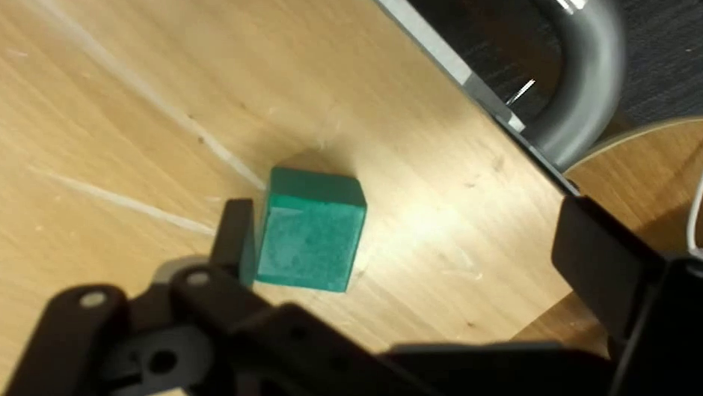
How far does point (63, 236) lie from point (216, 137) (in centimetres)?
6.9

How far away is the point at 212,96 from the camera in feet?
0.588

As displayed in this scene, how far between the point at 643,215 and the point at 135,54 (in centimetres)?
30.3

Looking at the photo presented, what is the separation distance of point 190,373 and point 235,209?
46mm

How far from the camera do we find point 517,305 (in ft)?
0.760

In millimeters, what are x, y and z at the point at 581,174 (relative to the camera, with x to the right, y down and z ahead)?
(128, -13, 314)

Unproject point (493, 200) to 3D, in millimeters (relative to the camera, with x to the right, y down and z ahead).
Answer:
(53, 1, 209)

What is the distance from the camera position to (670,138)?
312 mm

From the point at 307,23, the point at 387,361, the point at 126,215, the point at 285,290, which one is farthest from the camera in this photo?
the point at 285,290

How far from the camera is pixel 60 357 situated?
86mm

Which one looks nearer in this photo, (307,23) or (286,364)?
(286,364)

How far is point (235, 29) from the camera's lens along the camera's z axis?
171 mm

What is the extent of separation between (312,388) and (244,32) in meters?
0.125

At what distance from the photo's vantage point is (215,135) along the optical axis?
0.607ft

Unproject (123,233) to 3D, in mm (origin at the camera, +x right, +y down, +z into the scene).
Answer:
(-84, 13, 197)

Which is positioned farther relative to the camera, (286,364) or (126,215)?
(126,215)

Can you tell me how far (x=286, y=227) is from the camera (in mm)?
176

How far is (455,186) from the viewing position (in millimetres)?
204

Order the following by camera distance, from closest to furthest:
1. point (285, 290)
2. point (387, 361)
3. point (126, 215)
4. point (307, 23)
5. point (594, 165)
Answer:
1. point (387, 361)
2. point (307, 23)
3. point (126, 215)
4. point (285, 290)
5. point (594, 165)

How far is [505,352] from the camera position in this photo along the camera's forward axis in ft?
0.313

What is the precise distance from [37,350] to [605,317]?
0.126m

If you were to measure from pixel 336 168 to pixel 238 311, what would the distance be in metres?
0.103
